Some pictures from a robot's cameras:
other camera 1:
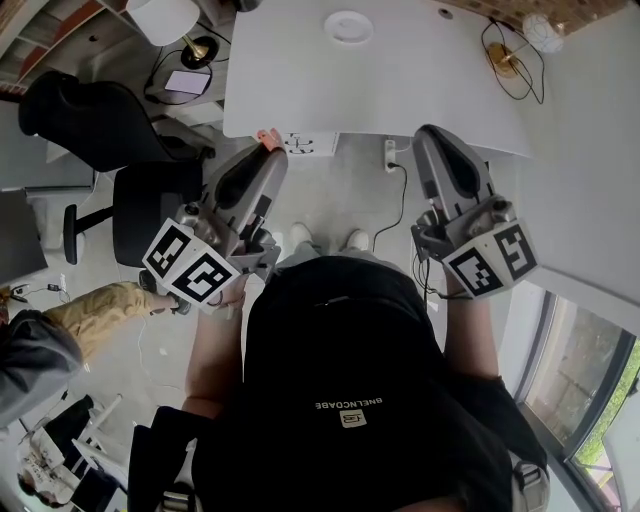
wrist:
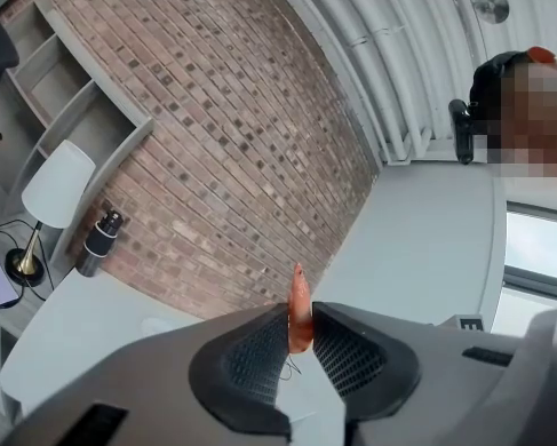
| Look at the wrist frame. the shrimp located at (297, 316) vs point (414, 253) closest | The shrimp located at (297, 316) |
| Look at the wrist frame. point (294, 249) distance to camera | 108.4 centimeters |
